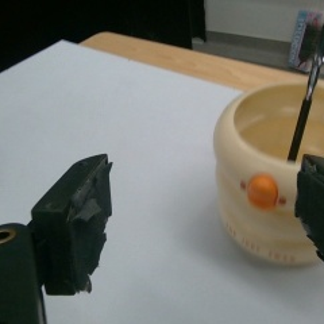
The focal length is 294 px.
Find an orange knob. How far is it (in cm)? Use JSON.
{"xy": [265, 189], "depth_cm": 15.7}
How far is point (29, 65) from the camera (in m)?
0.521
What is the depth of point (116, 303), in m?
0.214
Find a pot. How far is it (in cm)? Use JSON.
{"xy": [252, 228], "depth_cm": 19.6}
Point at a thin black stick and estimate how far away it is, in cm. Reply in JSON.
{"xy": [304, 110], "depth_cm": 20.3}
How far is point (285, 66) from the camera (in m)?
1.618
